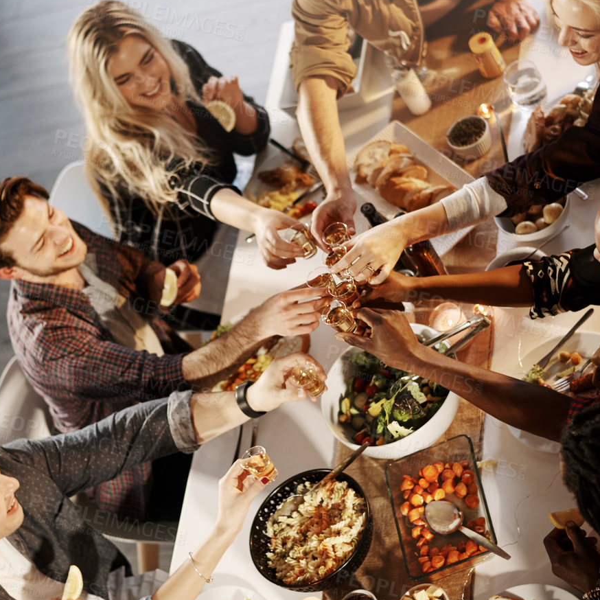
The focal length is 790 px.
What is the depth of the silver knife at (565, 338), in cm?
202.5
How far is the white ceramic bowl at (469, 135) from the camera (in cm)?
257.2
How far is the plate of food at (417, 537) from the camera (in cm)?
191.4
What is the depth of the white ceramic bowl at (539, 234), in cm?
223.8
